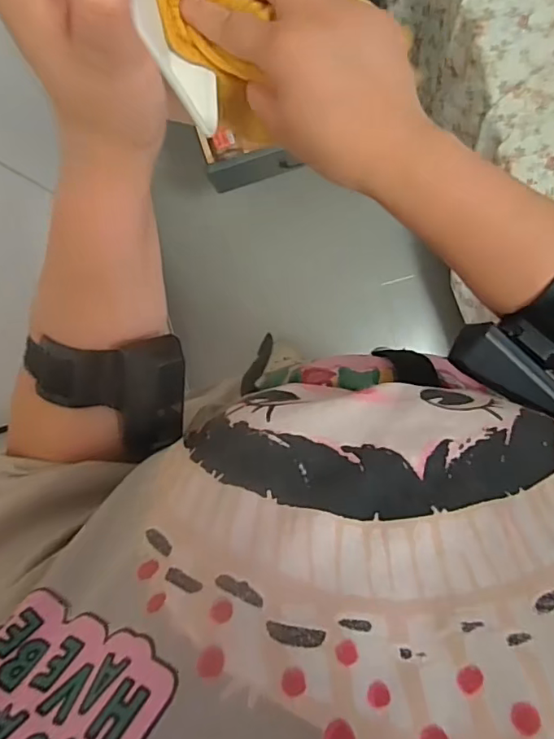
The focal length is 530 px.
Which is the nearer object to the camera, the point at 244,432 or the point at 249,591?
the point at 249,591

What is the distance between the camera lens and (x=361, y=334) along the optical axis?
4.520 feet

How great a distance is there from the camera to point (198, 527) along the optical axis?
22.7 cm

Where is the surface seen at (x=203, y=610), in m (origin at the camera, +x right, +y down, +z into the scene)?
(-0.025, 0.084, 0.195)

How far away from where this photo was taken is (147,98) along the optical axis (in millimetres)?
238

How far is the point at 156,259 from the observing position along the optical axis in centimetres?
31.7

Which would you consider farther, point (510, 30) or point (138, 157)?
point (510, 30)

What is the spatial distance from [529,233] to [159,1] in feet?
0.80

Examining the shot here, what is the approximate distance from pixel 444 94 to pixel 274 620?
1.15m

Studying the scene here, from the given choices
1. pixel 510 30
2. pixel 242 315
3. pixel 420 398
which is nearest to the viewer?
pixel 420 398

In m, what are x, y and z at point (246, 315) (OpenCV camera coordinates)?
(-0.079, -0.153, 1.449)

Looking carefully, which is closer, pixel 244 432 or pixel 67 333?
pixel 244 432

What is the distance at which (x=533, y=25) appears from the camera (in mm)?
878

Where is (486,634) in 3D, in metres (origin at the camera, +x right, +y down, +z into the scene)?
(0.076, 0.094, 0.190)

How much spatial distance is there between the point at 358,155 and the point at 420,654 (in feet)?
0.78

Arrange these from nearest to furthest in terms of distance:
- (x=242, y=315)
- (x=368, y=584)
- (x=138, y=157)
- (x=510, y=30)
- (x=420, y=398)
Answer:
(x=368, y=584) → (x=138, y=157) → (x=420, y=398) → (x=510, y=30) → (x=242, y=315)

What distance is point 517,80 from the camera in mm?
884

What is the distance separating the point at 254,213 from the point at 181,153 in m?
0.23

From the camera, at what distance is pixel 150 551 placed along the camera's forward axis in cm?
22.5

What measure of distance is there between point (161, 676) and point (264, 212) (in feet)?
4.13

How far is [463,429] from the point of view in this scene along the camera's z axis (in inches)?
10.38

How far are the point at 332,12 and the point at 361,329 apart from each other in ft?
3.71

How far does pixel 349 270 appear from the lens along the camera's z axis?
1350 mm
